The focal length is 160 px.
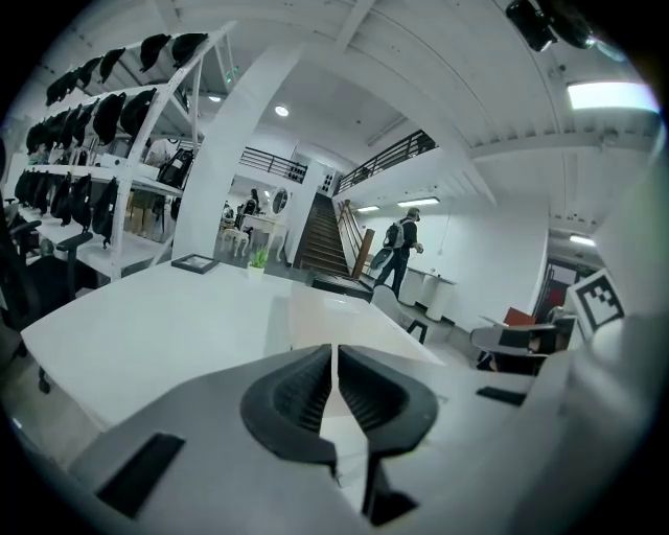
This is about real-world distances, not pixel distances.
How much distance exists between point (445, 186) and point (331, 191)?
492.7 centimetres

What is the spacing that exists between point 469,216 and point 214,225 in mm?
4078

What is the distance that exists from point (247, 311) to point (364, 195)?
5.193 m

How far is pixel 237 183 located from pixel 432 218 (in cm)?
641.1

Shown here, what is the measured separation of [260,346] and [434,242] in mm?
3889

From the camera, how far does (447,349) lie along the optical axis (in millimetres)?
2130

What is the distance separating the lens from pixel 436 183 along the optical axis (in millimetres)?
2791

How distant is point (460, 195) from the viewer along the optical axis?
2.798 metres

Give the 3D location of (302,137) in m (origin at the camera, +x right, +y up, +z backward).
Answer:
(-1.257, 5.168, -5.137)

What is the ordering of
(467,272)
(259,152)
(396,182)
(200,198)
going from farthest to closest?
(259,152), (396,182), (467,272), (200,198)

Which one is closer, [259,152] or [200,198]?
[200,198]

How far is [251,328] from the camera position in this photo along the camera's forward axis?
283mm

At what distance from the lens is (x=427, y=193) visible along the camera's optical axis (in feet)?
10.893

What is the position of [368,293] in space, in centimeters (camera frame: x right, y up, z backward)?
(13.4, -10.0, -60.8)

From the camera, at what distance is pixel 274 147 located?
16.681 feet

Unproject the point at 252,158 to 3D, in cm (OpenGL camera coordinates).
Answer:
(-306.6, 410.9, -482.4)

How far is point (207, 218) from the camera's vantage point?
900 mm

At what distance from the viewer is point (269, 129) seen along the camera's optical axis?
4693 millimetres

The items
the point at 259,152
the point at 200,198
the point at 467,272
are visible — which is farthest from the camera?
the point at 259,152

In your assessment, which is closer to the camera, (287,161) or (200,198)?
(200,198)

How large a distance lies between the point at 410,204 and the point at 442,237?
113.0cm

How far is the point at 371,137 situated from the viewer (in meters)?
5.627

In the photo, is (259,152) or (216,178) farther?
(259,152)
